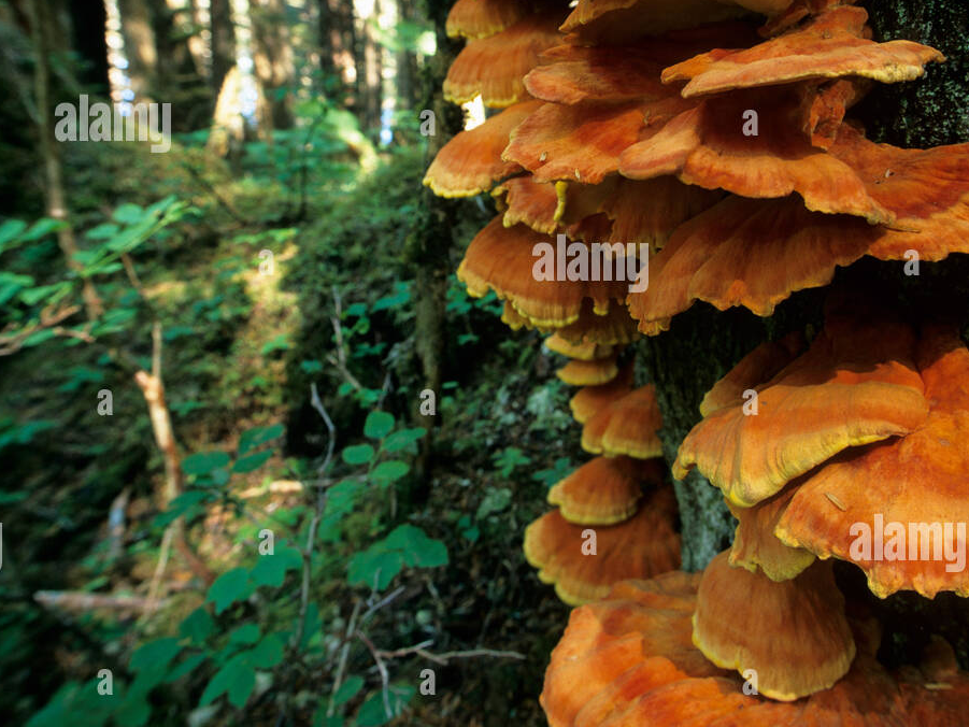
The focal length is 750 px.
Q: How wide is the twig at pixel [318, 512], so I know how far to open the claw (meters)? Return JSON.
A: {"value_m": 0.006}
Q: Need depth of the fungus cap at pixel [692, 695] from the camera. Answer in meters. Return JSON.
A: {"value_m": 0.371}
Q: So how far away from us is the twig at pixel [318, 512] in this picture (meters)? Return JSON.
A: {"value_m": 0.764}
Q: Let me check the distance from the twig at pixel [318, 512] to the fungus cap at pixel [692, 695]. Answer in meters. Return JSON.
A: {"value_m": 0.512}
